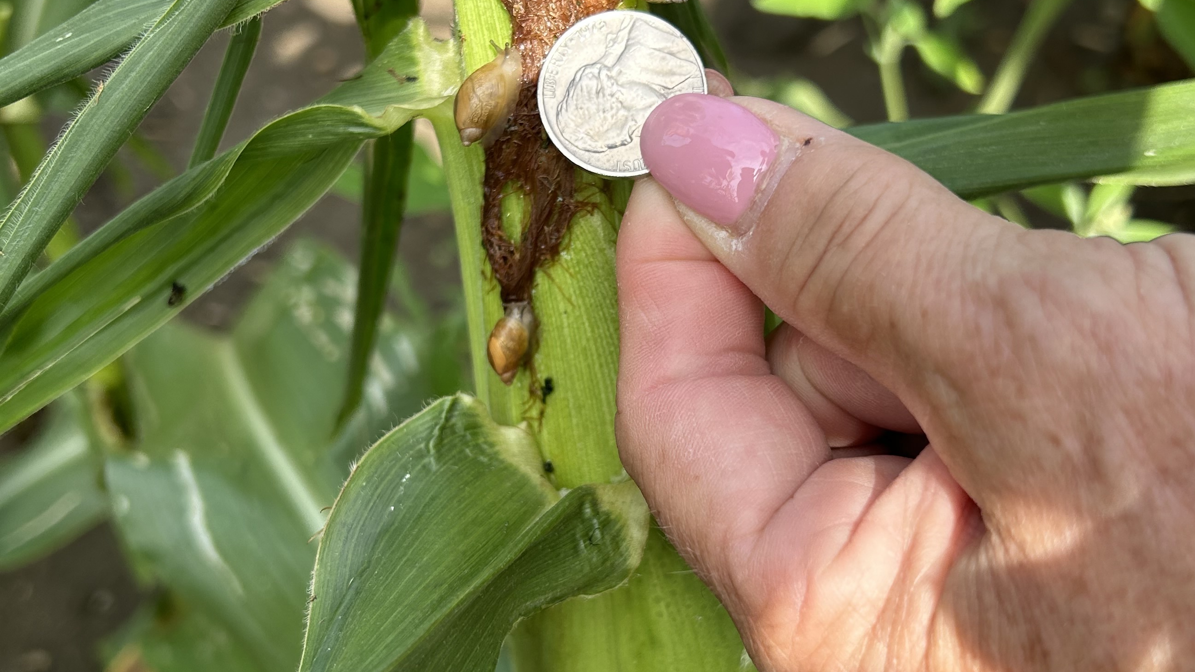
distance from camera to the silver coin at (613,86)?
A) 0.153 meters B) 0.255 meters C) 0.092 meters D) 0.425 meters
B) 0.255 meters

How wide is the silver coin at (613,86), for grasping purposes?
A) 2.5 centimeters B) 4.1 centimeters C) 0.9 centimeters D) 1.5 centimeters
A) 2.5 centimeters

